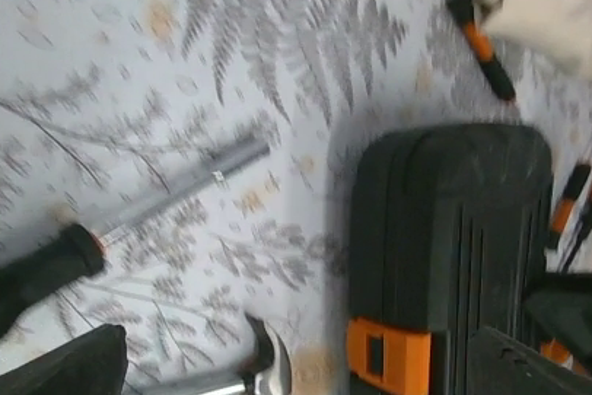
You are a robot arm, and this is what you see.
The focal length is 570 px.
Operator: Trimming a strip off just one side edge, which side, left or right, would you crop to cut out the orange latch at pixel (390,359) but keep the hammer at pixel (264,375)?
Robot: right
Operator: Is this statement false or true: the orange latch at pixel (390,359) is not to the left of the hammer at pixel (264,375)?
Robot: true
